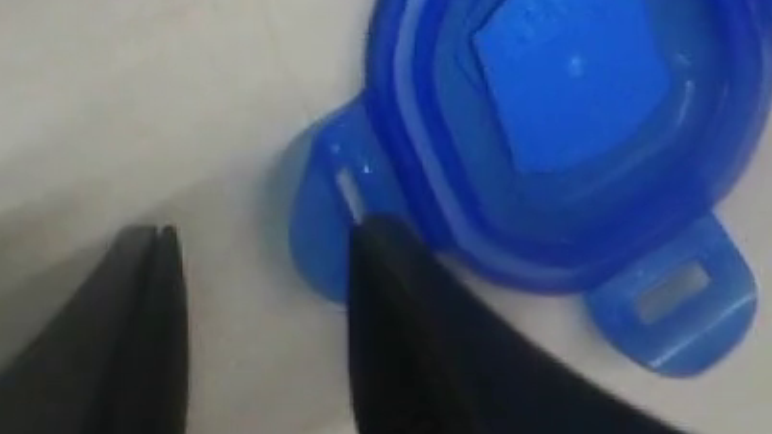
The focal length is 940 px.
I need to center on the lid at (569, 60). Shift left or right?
right
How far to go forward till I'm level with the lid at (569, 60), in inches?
2.3
